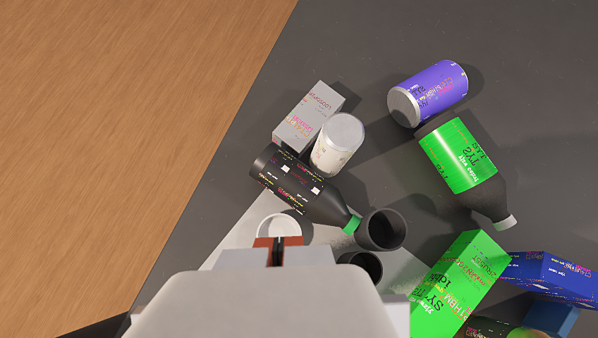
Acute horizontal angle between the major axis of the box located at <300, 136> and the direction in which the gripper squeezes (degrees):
49
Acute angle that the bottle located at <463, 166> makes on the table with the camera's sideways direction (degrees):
60
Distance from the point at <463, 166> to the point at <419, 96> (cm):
12.3
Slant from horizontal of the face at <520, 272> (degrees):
90
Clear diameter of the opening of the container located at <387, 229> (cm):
5.1
